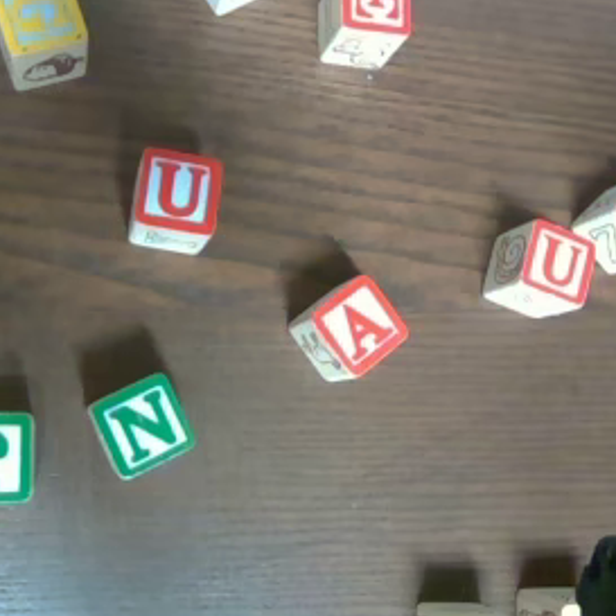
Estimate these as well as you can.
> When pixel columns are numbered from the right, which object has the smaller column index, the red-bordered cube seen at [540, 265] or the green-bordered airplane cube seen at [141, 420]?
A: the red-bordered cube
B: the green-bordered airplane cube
A: the red-bordered cube
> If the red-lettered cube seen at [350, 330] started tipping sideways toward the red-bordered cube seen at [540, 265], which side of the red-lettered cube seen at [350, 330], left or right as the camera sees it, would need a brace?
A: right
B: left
A: right
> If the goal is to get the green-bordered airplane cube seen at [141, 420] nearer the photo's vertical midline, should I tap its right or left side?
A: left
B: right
A: left
